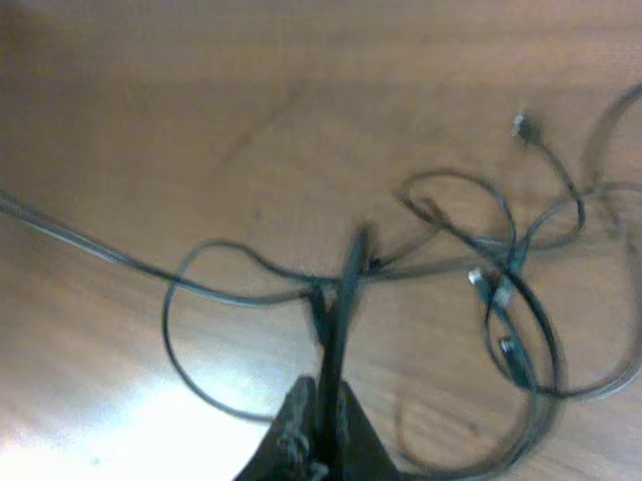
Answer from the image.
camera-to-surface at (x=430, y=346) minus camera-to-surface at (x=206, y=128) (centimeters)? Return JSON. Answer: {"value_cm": -13.5}
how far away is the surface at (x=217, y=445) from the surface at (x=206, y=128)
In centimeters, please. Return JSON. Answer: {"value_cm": 32.8}
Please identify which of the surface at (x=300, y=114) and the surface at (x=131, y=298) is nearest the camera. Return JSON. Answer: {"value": "surface at (x=300, y=114)"}
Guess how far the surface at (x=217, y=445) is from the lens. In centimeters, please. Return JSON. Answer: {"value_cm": 43.2}
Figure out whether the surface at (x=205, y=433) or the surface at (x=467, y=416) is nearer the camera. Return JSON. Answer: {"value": "surface at (x=467, y=416)"}
